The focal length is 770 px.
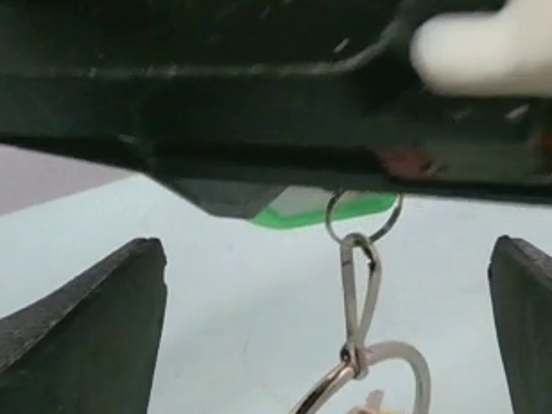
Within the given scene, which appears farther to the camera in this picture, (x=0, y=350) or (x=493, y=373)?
(x=493, y=373)

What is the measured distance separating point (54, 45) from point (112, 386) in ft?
0.21

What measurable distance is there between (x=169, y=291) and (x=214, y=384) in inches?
3.89

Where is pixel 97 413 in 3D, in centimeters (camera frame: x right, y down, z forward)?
(-2.4, 2.8, 10.9)

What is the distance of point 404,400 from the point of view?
474 millimetres

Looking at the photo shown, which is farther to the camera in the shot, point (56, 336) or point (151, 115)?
point (56, 336)

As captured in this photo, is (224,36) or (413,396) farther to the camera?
(413,396)

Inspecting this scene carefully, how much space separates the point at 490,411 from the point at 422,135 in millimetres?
445

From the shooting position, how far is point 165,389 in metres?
0.48

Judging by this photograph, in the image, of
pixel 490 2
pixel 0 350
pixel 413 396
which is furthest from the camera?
pixel 413 396

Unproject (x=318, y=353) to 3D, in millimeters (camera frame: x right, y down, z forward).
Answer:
(28, 95, 508)

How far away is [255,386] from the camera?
1.593ft

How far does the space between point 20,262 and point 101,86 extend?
1.813 feet

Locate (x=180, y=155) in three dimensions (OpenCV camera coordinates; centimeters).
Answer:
(-1.0, -0.5, 7.9)

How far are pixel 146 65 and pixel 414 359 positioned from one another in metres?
0.44

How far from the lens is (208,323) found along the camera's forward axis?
0.53 metres

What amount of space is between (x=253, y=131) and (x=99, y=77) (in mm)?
14

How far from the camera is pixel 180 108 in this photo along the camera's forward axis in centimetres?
6.5

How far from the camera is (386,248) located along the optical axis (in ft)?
2.01

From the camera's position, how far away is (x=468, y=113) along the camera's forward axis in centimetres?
5.5

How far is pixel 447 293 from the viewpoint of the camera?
1.856 feet

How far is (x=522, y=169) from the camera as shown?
0.196 ft

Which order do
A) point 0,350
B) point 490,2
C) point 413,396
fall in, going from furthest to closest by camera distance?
point 413,396, point 0,350, point 490,2
